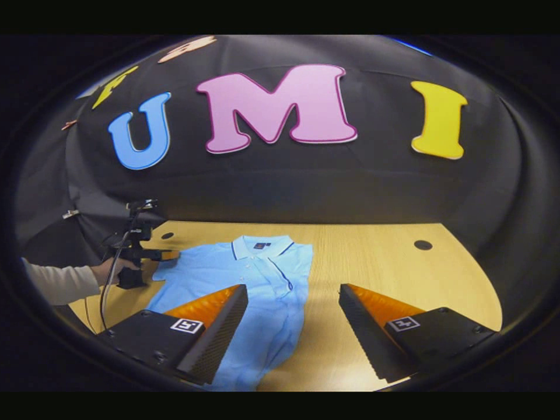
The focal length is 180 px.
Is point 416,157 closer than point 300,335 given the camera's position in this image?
No

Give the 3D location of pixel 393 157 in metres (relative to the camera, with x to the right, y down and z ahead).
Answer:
(0.298, -0.168, 0.376)

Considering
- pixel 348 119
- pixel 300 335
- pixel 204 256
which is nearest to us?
pixel 300 335

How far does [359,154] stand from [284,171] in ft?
0.677

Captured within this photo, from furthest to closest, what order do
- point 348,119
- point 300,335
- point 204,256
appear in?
point 204,256, point 348,119, point 300,335

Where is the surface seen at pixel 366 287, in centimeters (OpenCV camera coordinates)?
(18.2, 18.5, 30.7)

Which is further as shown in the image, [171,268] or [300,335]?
[171,268]

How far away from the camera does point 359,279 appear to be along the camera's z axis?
0.336m

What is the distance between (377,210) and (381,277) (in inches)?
10.61

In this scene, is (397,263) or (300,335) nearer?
(300,335)

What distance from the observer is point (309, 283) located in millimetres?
351

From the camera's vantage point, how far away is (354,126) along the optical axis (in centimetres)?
34.5

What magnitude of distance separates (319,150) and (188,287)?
1.664ft

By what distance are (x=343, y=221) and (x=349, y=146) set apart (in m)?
0.294

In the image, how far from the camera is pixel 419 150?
0.331 m

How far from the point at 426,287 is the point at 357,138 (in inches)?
17.41

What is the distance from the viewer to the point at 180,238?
0.592m

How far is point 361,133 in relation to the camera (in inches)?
13.93

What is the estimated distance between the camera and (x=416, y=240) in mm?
431

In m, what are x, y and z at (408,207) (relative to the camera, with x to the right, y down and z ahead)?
(0.426, -0.019, 0.470)

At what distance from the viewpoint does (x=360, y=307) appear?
93 mm

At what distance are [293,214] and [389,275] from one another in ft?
1.205

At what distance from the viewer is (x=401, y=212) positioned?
0.489 m
